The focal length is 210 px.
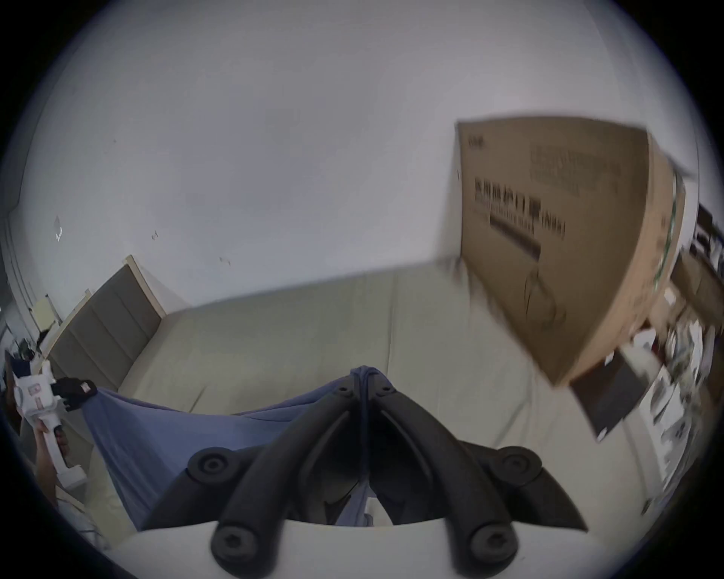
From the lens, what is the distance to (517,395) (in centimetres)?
32.8

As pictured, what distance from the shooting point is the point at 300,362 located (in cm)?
50.8

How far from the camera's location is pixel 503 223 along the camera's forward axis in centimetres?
47.2

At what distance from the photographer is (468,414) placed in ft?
1.087

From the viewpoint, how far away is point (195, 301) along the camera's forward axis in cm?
84.6

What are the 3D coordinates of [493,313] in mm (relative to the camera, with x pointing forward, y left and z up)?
(524, -367, -67)

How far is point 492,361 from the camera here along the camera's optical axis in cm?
41.0

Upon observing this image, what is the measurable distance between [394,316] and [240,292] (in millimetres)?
672

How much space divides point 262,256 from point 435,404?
2.449ft

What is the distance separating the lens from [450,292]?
24.83 inches

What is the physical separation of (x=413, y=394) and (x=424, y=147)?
0.708 meters

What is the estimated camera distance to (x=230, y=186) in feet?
1.961

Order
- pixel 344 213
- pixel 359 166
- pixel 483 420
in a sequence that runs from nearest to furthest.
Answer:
pixel 483 420 → pixel 359 166 → pixel 344 213

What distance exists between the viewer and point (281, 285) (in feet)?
2.752

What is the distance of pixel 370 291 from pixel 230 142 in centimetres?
70.5

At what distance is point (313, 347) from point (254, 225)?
1.594 ft

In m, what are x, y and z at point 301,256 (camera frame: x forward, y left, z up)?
(0.774, 0.224, 0.126)

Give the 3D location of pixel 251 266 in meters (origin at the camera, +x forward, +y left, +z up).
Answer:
(0.780, 0.441, 0.092)

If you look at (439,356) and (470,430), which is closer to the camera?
(470,430)

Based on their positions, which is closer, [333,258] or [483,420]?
[483,420]

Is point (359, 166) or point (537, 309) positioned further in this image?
point (359, 166)

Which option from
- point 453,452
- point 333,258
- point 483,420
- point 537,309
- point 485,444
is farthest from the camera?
point 333,258

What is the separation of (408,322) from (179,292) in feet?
3.487
